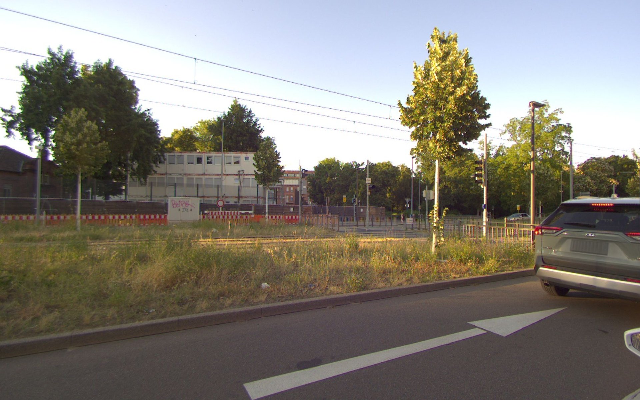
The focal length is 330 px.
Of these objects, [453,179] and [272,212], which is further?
[453,179]

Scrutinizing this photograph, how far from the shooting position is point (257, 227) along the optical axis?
20.1 m

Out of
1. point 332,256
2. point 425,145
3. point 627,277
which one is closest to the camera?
point 627,277

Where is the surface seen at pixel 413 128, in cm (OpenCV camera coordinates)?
(256, -200, 927)

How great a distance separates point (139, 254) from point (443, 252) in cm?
774

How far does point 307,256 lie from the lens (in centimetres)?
814

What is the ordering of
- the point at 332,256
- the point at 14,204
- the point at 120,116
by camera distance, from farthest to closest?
the point at 120,116
the point at 14,204
the point at 332,256

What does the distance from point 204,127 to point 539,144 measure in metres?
64.8

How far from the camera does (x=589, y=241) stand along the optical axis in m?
4.62

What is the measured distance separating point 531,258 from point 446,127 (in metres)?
4.44

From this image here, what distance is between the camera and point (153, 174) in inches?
1682

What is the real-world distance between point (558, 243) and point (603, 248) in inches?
20.8

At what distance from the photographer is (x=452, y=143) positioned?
928 cm

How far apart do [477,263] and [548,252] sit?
2.63 metres

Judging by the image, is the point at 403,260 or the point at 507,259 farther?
the point at 507,259

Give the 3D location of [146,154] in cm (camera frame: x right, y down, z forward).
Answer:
(-1830, -476, 3418)

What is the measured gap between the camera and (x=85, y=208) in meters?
29.3

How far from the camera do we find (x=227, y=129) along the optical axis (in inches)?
2035

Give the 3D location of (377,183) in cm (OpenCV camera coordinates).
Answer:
(872, -292, 5159)

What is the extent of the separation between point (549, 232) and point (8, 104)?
46.5 metres

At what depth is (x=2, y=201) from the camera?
26652 millimetres

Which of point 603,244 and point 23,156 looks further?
point 23,156

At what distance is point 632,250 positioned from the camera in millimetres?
4198
